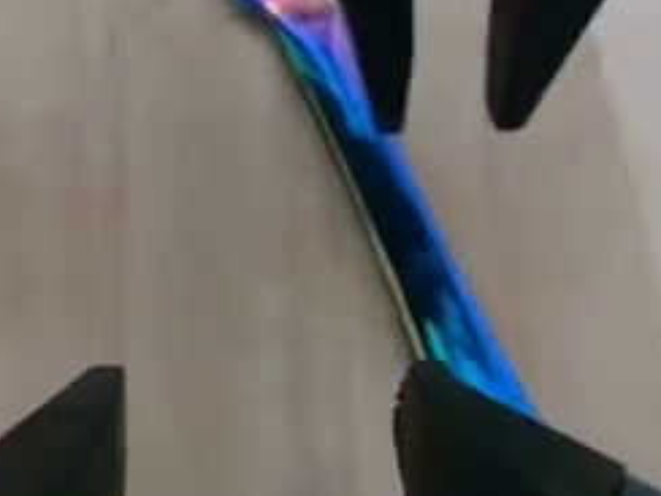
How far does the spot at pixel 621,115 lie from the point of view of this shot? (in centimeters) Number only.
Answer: 16.4
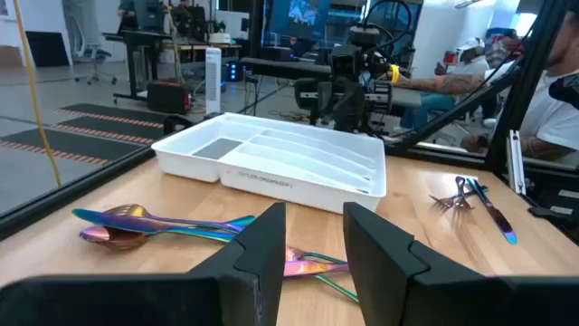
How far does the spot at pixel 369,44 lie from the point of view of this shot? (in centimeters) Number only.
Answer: 57.2
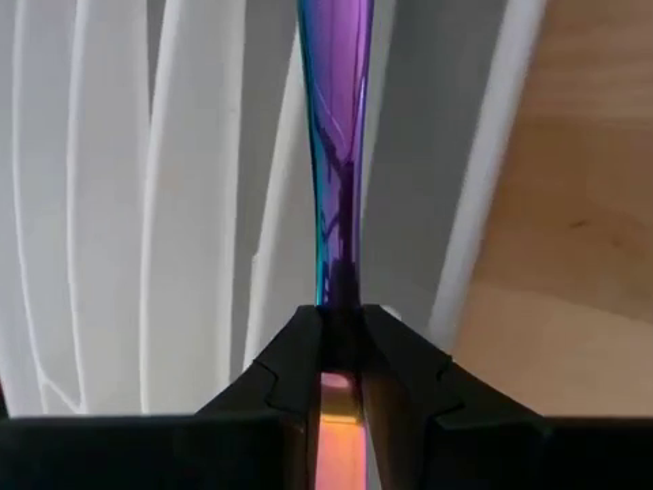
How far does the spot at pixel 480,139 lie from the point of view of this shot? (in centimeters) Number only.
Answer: 12.1
